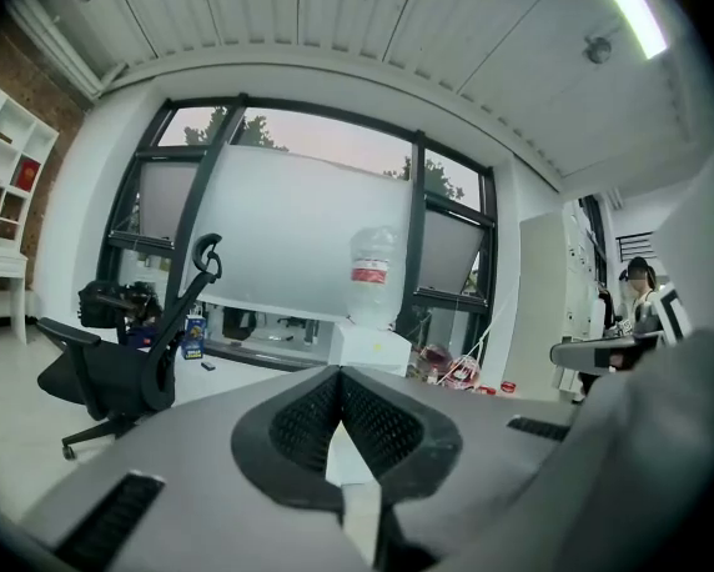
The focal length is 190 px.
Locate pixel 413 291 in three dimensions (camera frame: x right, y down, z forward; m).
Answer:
(0.427, 0.044, 1.404)

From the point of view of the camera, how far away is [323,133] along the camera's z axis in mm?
1303

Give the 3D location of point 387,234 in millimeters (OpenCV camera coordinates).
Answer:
(132, -219, 781)

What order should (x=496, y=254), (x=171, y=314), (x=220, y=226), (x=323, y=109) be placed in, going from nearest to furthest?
(x=171, y=314), (x=220, y=226), (x=323, y=109), (x=496, y=254)

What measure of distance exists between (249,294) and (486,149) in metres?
2.531

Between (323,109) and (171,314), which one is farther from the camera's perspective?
(323,109)

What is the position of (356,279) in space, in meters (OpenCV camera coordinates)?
(-0.002, -0.030, 0.819)

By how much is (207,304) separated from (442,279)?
6.378 feet

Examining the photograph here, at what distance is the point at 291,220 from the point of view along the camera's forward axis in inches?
48.52

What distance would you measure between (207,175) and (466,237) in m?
2.256

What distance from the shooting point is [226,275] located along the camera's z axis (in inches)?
44.78

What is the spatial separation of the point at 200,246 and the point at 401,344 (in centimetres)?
90.0

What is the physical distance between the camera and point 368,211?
4.484 ft

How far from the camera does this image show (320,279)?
129.5 cm

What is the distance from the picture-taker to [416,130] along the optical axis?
143.5 centimetres

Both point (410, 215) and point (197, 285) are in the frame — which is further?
point (410, 215)

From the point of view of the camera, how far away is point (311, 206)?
1263mm

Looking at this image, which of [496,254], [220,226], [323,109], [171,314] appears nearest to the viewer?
[171,314]

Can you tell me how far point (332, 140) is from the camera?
51.98 inches

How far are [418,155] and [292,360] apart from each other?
1970mm

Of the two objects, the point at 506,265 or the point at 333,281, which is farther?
the point at 506,265

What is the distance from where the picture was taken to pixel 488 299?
1588mm

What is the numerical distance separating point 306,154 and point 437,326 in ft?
6.435
